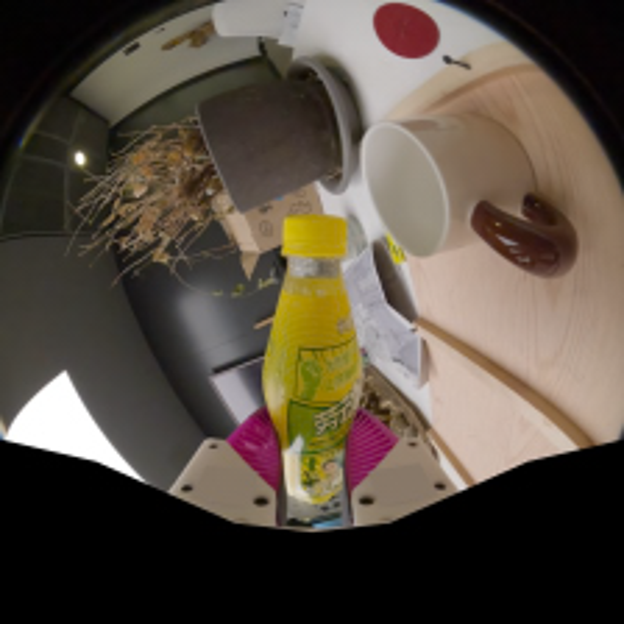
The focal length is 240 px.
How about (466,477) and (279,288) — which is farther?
(279,288)

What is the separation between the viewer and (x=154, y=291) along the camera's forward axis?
7.380ft

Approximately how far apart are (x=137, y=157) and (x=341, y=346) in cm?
42.4

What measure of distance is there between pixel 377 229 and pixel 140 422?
95.73 inches

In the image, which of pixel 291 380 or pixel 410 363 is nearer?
pixel 291 380

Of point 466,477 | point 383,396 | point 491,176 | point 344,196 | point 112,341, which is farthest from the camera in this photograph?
point 112,341

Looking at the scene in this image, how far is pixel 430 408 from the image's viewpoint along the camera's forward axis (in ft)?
1.402

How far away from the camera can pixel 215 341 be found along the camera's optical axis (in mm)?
2449

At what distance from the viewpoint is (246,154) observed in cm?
25.2

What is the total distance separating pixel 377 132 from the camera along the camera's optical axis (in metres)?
0.108

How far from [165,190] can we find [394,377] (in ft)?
2.265

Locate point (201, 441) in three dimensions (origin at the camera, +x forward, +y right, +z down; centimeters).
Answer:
(252.9, -140.0, 165.2)

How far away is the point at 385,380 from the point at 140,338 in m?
2.650

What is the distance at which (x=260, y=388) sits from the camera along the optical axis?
2.527m

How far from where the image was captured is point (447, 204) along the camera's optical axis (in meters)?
0.085

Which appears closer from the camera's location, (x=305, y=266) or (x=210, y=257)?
(x=305, y=266)

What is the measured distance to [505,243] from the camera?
0.071 meters

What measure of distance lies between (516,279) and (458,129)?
4.98 inches

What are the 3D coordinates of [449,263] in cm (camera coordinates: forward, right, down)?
(22.9, 14.8, -5.2)

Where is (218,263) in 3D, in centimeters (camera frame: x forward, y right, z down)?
(229.1, -94.0, -48.1)

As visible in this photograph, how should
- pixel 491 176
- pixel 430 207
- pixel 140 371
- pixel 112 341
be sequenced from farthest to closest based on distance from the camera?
1. pixel 140 371
2. pixel 112 341
3. pixel 430 207
4. pixel 491 176

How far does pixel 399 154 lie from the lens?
5.17 inches

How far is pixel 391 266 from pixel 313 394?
0.333 metres
